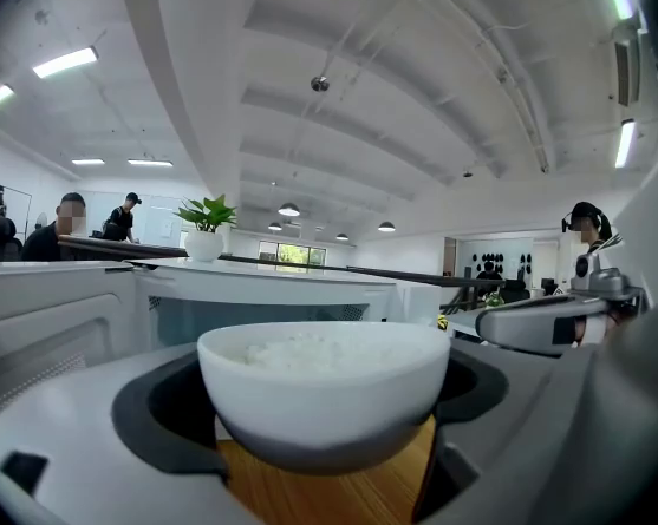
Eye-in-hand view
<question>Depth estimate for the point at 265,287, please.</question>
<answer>The camera is 7.4 in from the point at 265,287.</answer>
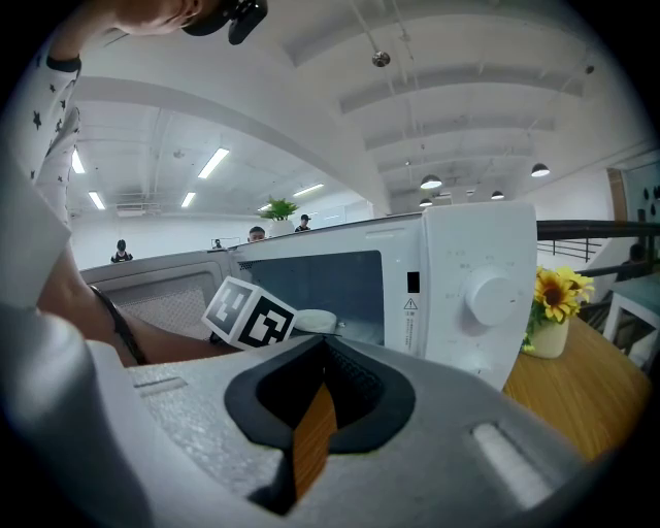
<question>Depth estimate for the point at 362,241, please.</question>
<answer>The camera is 6.6 in from the point at 362,241.</answer>
